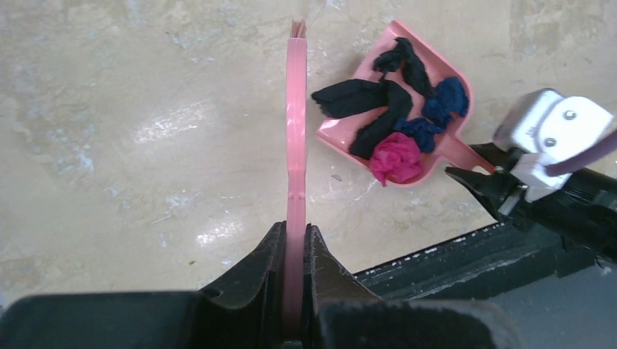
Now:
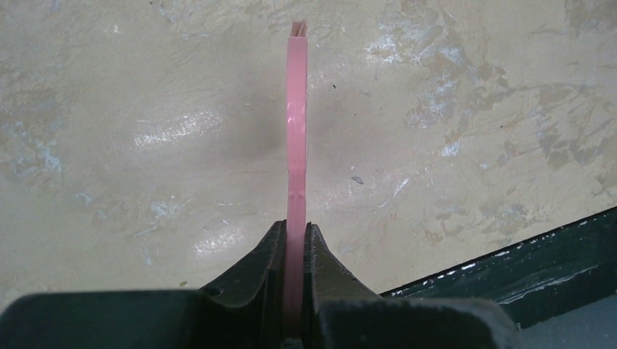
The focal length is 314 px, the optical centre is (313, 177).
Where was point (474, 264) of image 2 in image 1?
[435, 248]
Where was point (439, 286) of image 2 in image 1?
[405, 266]
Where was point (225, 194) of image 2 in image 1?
[227, 189]
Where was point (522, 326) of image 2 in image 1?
[476, 300]
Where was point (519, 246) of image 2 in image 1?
[473, 233]
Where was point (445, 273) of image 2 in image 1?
[411, 256]
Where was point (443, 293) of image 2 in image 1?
[409, 272]
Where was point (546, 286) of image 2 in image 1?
[496, 267]
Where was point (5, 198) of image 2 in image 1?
[48, 192]
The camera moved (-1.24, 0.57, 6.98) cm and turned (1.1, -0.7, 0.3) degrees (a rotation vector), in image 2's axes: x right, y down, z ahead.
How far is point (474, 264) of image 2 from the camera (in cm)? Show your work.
In image 1: (435, 248)
Lens distortion: small
Corrected for the turn = (435, 248) rotated by (-1.1, 0.7, -0.3) degrees = (440, 254)
Parallax in x = 440 - 474 = -34 px
Pixels from centre = 440 - 313 = 127 px
Depth = (focal length * move right - pixels from centre * move ahead) / parallax = (314 * (-1.24) - 127 * 6.98) / (-34) = (-389.36 - 886.46) / (-34) = -1275.82 / (-34) = 37.5 cm
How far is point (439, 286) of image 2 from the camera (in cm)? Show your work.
In image 1: (405, 266)
Lens distortion: small
Corrected for the turn = (405, 266) rotated by (-1.1, 0.7, -0.3) degrees = (410, 272)
Parallax in x = 410 - 439 = -29 px
Pixels from centre = 410 - 313 = 97 px
Depth = (focal length * move right - pixels from centre * move ahead) / parallax = (314 * (-1.24) - 97 * 6.98) / (-29) = (-389.36 - 677.06) / (-29) = -1066.42 / (-29) = 36.8 cm
